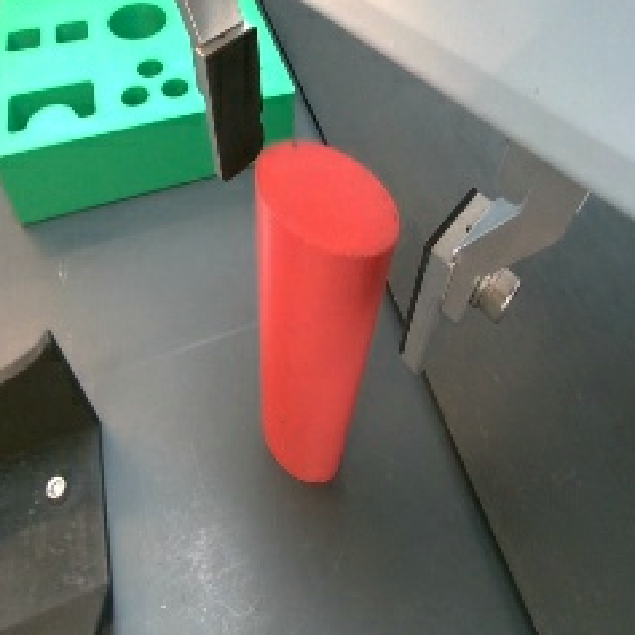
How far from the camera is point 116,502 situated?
23.5 centimetres

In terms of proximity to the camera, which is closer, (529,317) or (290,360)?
(290,360)

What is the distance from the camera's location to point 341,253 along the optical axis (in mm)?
129

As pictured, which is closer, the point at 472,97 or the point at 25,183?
the point at 472,97

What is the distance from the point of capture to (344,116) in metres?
0.377

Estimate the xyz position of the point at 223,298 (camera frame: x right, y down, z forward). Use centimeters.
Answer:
(-6.9, -1.0, 30.5)

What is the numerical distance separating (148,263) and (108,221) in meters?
0.051

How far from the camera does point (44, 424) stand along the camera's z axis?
0.743ft

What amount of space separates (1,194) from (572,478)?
43.3 cm

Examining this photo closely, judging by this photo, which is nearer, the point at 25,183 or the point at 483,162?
the point at 483,162

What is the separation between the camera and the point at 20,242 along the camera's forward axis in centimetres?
31.2

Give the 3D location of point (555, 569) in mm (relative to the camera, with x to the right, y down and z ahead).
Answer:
(122, 97, 217)

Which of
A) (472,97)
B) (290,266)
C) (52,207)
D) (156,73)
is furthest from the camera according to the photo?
(156,73)

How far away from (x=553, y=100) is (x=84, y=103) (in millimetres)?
373

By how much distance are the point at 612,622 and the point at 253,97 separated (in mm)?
236

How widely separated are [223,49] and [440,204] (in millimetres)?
204

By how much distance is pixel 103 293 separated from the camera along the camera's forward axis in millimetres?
298

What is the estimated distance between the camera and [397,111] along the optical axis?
0.336 m

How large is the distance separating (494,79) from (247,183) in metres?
0.311

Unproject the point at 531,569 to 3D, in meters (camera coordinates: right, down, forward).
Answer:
(0.113, 0.100, 0.224)

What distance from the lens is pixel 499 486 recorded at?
24.1 cm

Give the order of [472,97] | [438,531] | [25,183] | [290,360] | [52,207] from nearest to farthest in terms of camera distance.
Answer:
[472,97] → [290,360] → [438,531] → [25,183] → [52,207]

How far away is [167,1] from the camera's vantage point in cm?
39.2
